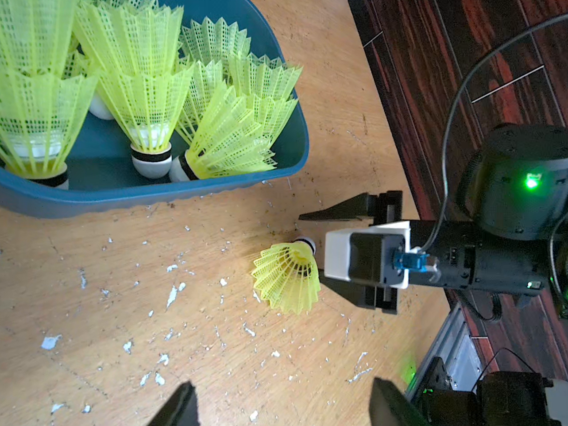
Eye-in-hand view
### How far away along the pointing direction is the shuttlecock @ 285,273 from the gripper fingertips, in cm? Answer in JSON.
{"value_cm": 18.5}

